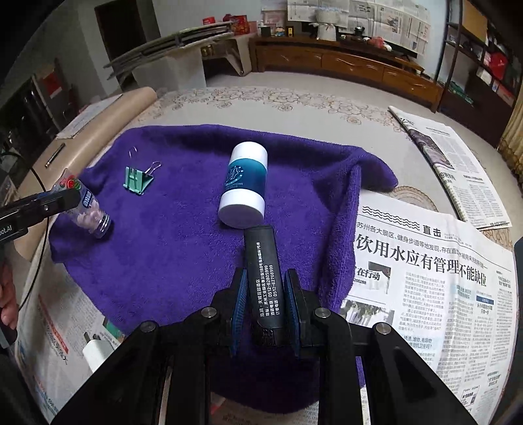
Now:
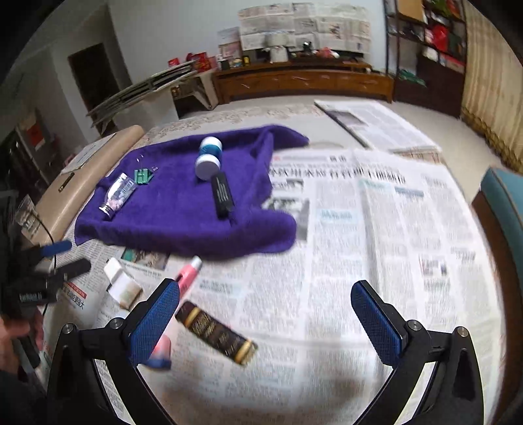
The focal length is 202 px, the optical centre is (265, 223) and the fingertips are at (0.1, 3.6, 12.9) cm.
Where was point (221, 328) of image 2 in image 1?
out of view
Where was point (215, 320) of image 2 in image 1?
out of view
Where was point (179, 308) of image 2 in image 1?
out of view
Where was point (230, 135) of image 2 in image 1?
[286, 145]
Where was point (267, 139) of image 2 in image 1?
[355, 179]
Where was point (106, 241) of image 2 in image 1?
[81, 287]
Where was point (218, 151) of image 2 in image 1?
[261, 173]
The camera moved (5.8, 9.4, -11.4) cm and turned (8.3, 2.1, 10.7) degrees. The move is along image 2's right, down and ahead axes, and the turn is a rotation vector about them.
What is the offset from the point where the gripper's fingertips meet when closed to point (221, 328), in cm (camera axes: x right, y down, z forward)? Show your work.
Same point in image 1: out of view, so can't triangulate
Depth ≈ 14.7 cm
Right of the camera ≈ -3.6 cm
Down from the camera ≈ 8.7 cm
Offset = (right, down, depth) - fingertips = (-3.6, 8.7, 14.7) - (0.1, 3.6, 12.9) = (-3.7, 5.1, 1.8) cm
Would the fingertips close on that exact spot? no
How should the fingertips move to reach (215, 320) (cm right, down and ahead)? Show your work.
Same point in image 1: out of view, so can't triangulate
Depth ≈ 15.2 cm
Right of the camera ≈ -4.2 cm
Down from the camera ≈ 8.2 cm
Offset = (right, down, depth) - fingertips = (-4.2, 8.2, 15.2) - (0.1, 3.6, 12.9) = (-4.3, 4.6, 2.3) cm
Would the fingertips close on that exact spot? no
